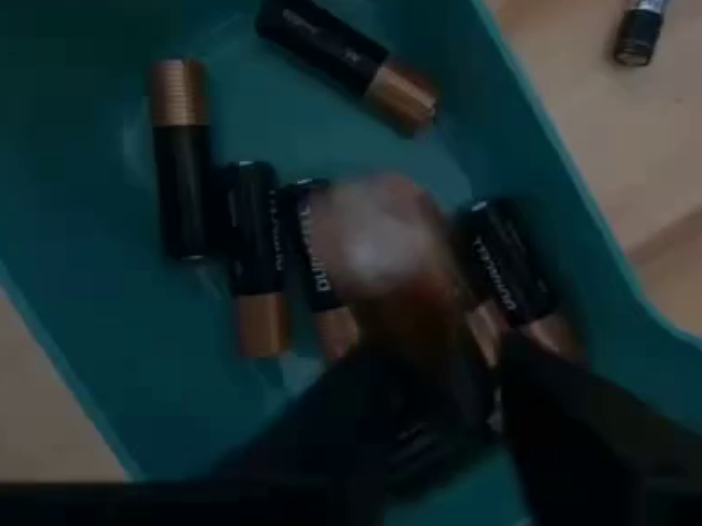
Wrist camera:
To point right at the small teal plastic tray at (35, 46), I need to shift 0.080 meters to the left and 0.055 meters up.
The separation between the fingertips and the small battery at (249, 193) measures 0.067 meters.
The range from the camera to the small teal plastic tray at (35, 46) is 0.116 meters.
